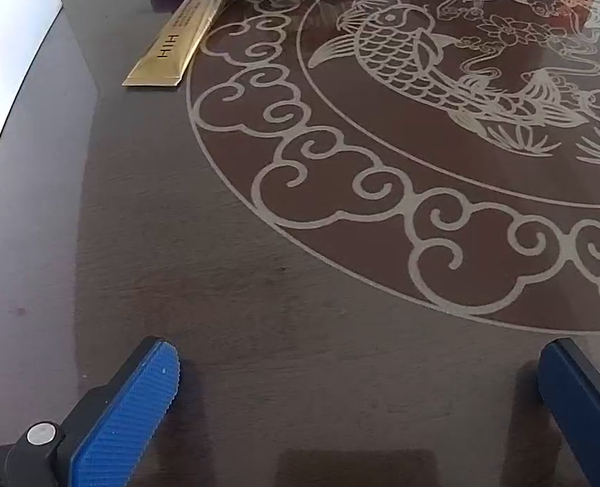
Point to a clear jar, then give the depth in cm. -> This image doesn't seem to have a clear jar in it.
Give a pixel on the gold tube, and its distance along the optical axis in cm. -> (176, 35), 19.5 centimetres
How far away does pixel (134, 99) sit from the point where this was shot? I need it in cm. -> Approx. 18.9 centimetres.
